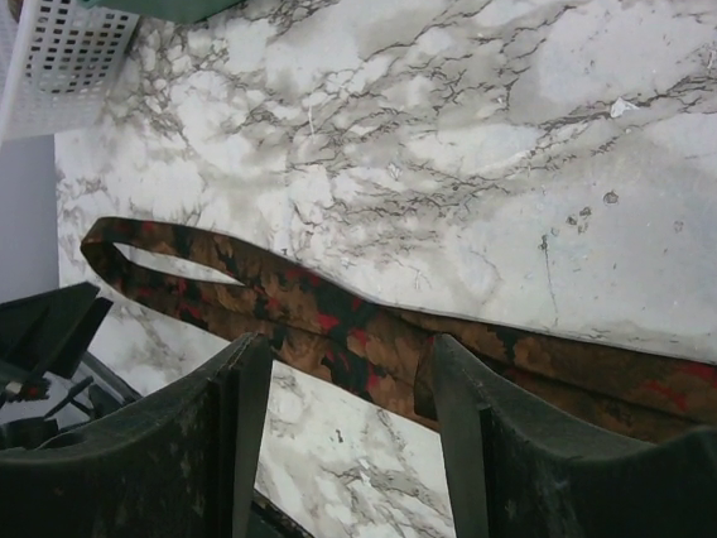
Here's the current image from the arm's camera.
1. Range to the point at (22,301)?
about 0.367 m
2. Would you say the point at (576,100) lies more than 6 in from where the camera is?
yes
